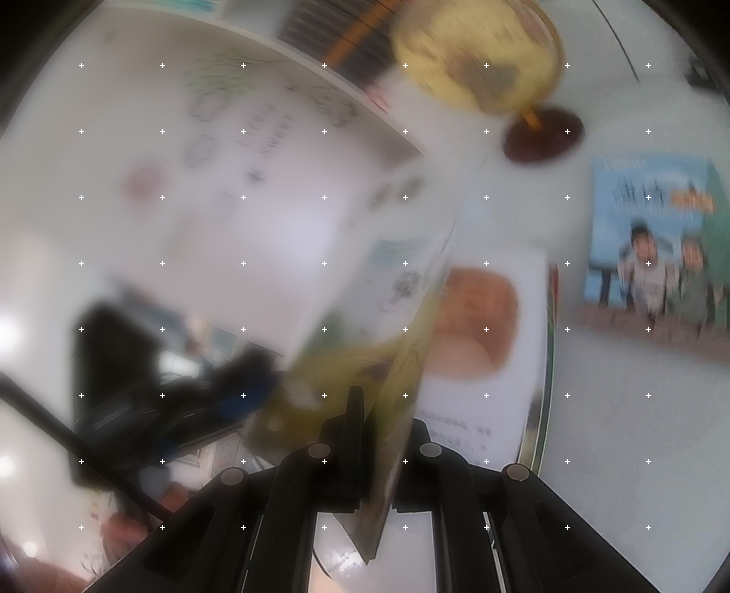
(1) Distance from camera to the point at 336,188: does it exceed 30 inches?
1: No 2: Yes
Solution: 2
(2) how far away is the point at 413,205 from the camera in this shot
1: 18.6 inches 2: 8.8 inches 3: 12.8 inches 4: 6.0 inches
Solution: 1
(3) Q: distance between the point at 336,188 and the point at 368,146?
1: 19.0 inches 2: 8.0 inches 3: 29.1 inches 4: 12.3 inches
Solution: 1
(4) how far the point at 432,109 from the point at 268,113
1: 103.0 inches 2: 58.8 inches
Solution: 2
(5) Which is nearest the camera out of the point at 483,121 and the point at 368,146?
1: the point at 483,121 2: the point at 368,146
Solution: 1
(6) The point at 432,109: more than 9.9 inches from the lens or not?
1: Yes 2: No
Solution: 1
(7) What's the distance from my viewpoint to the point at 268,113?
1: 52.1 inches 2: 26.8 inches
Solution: 1
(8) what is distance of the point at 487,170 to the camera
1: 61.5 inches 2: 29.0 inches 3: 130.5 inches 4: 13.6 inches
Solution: 4
